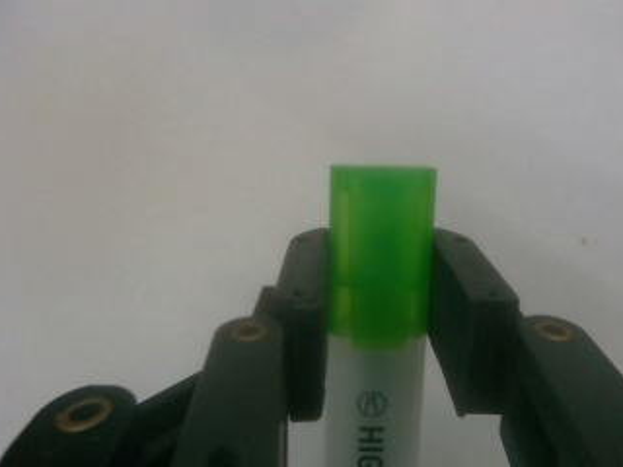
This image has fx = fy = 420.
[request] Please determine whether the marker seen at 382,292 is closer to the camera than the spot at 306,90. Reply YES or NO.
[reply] YES
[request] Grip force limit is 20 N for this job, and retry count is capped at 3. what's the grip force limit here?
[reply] 20 N
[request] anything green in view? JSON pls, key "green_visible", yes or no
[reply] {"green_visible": "yes"}
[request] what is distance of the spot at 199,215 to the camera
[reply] 21.7 cm
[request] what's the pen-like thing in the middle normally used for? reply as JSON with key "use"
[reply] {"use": "marking or highlighting text"}
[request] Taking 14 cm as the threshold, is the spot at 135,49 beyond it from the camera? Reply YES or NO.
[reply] YES
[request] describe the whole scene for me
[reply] A dark two-fingered gripper has its fingers on either side of a marker with a green cap and a whitish body. The body has a round logo and dark lettering, partly cut off at the bottom of the frame. The background is a plain pale surface with a tiny speck on the right.
